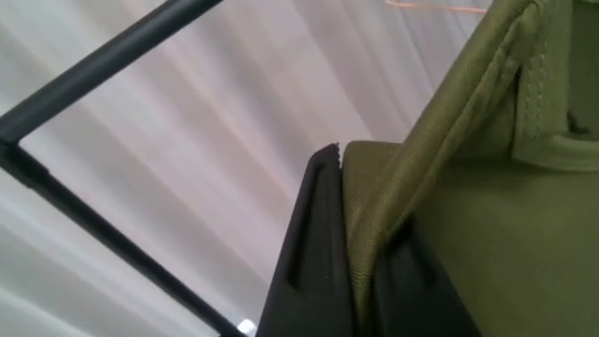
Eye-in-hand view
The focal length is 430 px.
| the point at (206,99) depth from viewpoint (cm) | 102.4 |
| the point at (92,122) camera range (cm) | 97.0 |
| direct distance the point at (165,81)–the point at (437,62) (cm) | 69.8 |
| the point at (185,201) rearward offset from the point at (165,81) (cm) | 17.1 |
